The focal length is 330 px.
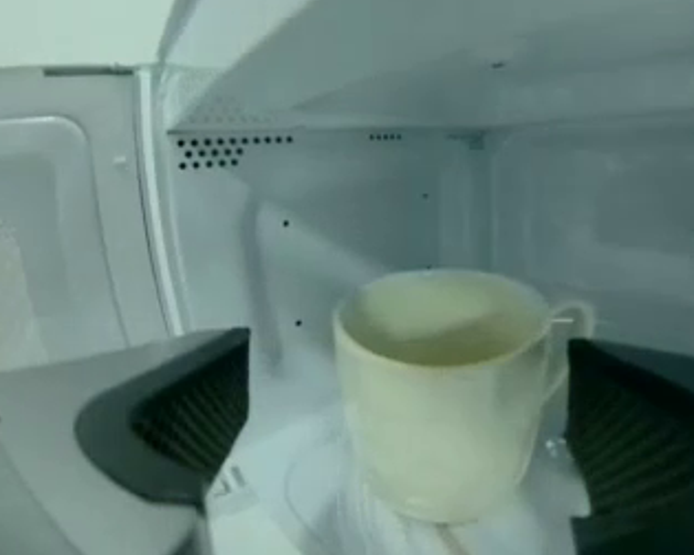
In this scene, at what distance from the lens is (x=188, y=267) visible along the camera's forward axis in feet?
0.497

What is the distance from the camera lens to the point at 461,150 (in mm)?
263

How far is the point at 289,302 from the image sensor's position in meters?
0.199

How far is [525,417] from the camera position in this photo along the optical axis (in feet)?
0.350

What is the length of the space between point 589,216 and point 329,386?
0.724ft

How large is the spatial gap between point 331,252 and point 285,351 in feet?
0.214

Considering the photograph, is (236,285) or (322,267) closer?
(236,285)

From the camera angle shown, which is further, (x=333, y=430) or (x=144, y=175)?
(x=333, y=430)

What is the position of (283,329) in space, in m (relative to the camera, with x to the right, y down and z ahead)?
(-0.036, 0.030, 0.199)

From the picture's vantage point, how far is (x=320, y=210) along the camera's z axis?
19.8 cm

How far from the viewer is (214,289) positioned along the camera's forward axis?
16.2 centimetres

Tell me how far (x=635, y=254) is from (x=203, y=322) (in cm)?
27.1

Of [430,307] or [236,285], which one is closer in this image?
[430,307]

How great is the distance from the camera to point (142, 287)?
14.9 centimetres

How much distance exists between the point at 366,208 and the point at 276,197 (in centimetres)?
7.3

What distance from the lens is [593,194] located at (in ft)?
0.658

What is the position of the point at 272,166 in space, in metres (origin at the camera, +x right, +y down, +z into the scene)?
(-0.040, -0.055, 0.164)
